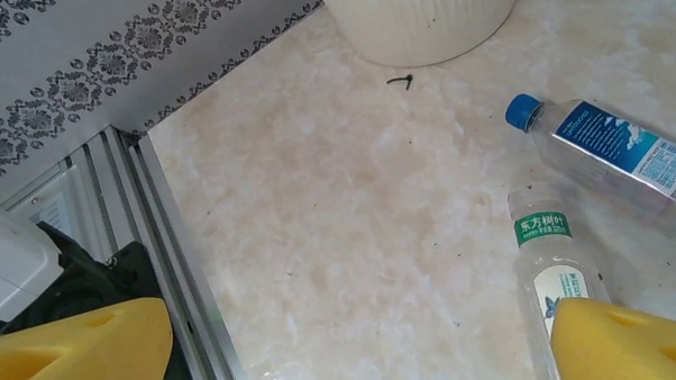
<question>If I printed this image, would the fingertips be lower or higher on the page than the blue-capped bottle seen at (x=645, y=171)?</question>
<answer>lower</answer>
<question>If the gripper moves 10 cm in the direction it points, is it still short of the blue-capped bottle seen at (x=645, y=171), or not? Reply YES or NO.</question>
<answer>YES</answer>
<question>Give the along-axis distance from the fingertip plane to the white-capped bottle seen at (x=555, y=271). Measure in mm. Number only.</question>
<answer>165</answer>
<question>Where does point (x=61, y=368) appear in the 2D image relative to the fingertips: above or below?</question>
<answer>below</answer>
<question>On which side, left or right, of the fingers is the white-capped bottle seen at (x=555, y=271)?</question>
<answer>right</answer>
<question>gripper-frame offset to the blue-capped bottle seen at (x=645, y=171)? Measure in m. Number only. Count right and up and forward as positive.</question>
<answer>0.206, -0.077, 0.209</answer>
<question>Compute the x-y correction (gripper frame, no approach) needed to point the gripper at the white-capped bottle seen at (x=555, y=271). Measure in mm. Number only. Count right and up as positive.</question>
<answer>133, -130</answer>
